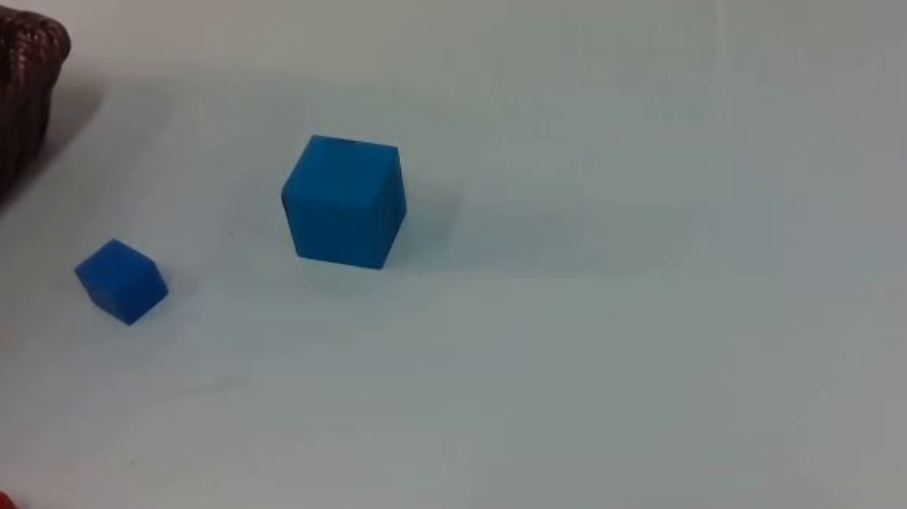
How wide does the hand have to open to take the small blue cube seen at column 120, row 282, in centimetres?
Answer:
4 cm.
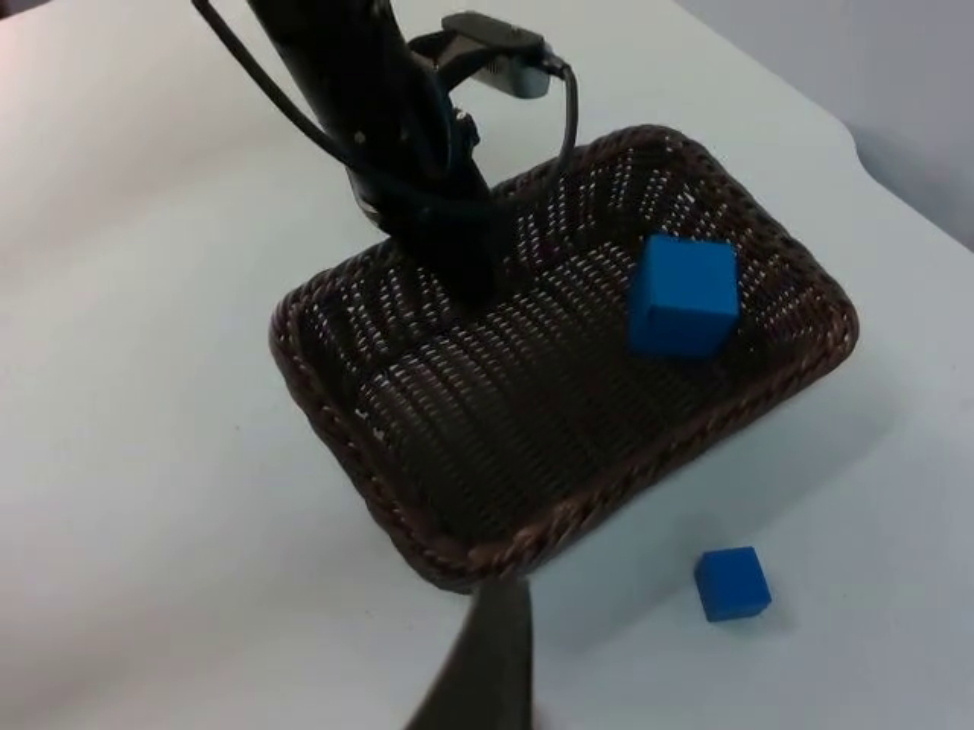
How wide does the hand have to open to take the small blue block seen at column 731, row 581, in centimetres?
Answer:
4 cm.
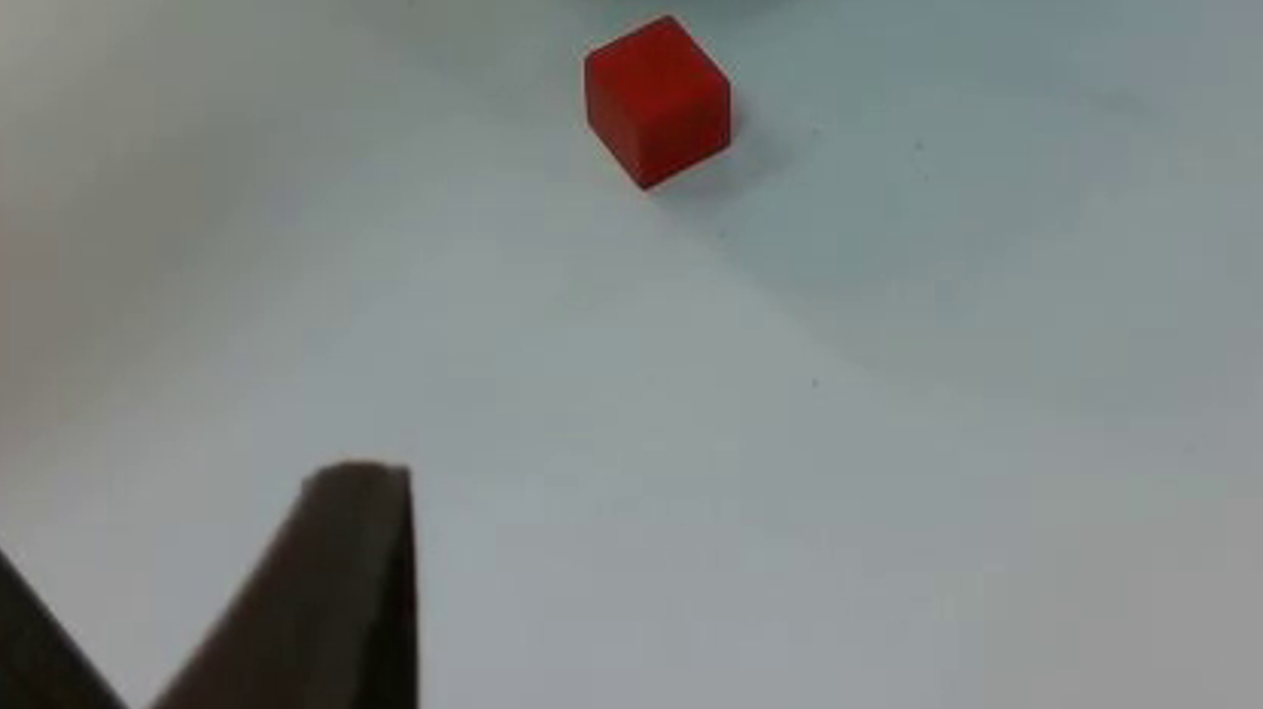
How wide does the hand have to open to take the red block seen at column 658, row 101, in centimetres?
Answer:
4 cm.
